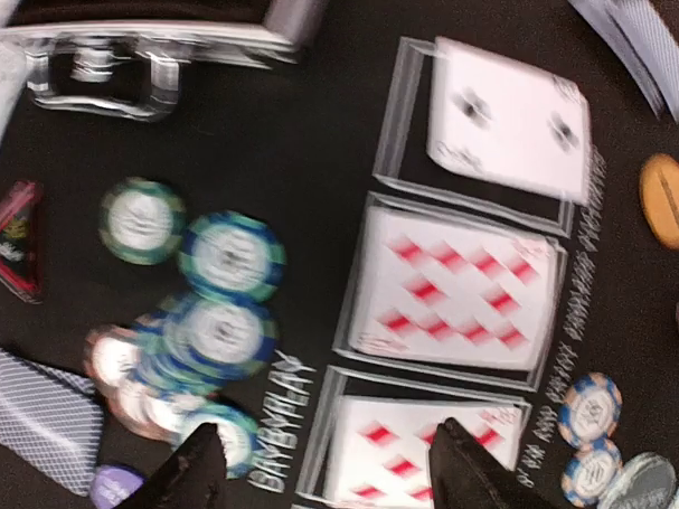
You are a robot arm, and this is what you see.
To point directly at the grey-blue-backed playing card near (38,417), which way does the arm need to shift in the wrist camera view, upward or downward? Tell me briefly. Camera frame says down.
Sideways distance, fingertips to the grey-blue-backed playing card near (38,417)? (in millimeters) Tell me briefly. Roughly 164 mm left.
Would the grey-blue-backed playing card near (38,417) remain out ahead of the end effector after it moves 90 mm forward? no
